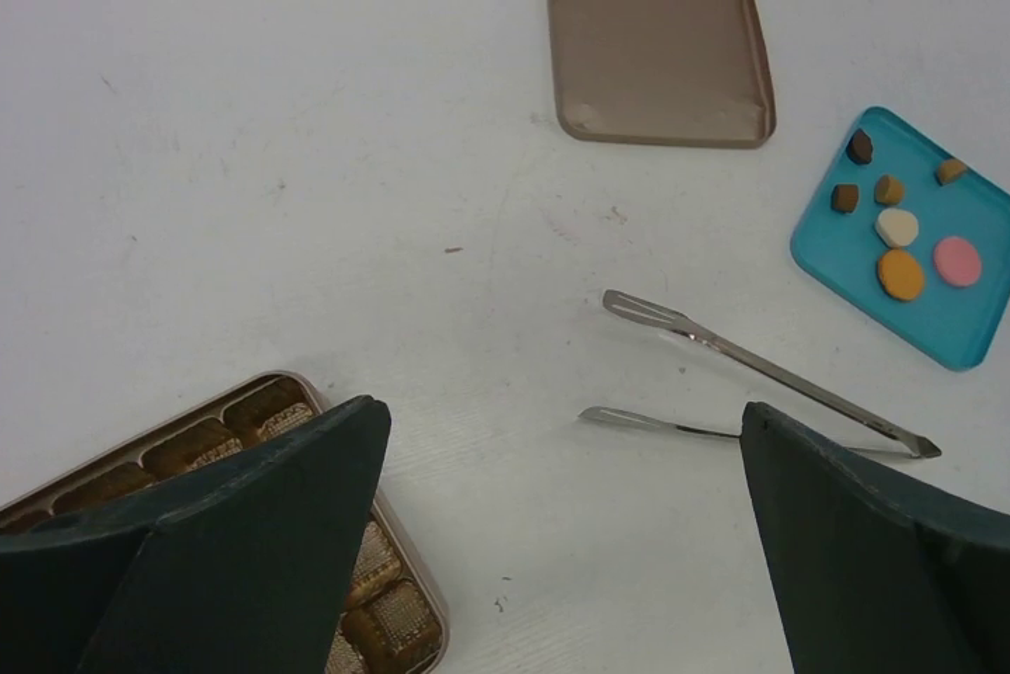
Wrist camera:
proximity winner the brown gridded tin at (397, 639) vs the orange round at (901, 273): the brown gridded tin
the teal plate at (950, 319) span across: 192mm
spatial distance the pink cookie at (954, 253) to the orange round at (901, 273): 62mm
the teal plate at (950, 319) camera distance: 502mm
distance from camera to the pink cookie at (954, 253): 512mm
